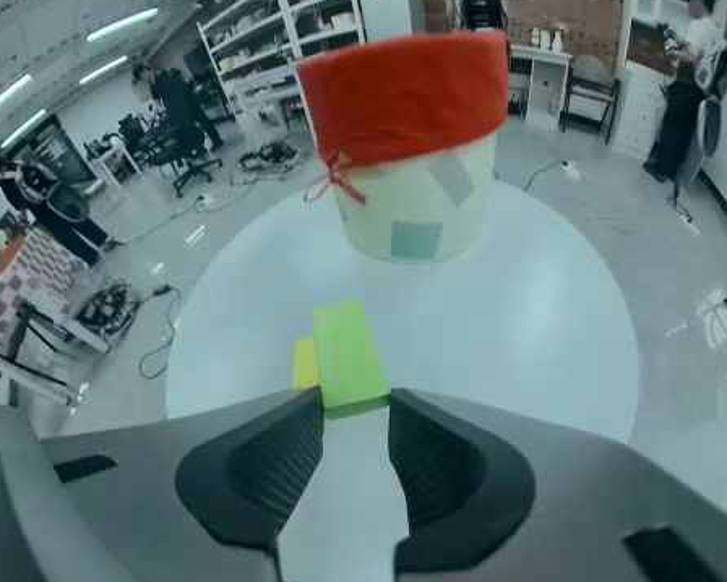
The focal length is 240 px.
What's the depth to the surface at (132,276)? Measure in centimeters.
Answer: Roughly 141.1 cm.
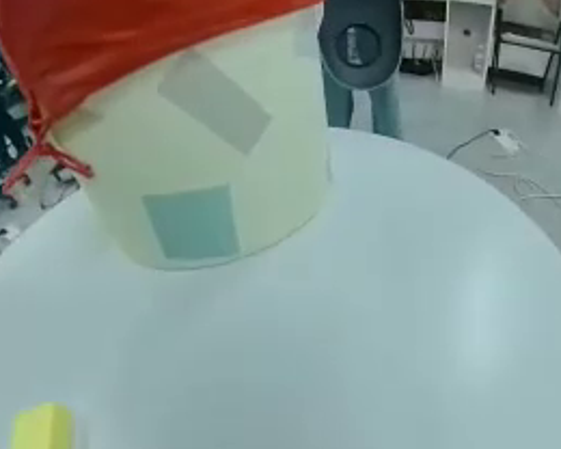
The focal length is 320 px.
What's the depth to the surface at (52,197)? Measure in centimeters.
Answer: Roughly 199.0 cm.
